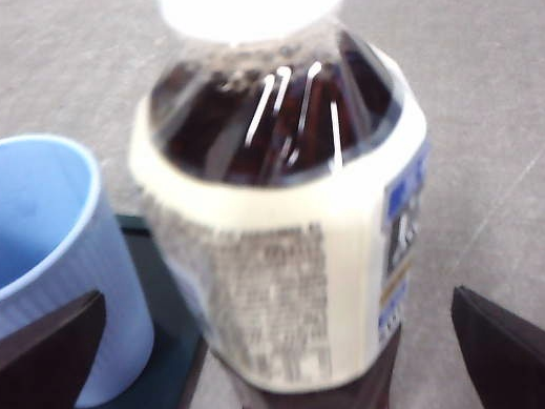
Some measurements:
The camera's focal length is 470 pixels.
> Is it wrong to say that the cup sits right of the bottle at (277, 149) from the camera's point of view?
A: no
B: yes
B
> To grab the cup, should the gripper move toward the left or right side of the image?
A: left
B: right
A
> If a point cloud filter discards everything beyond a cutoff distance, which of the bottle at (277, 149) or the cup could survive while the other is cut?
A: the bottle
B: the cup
A
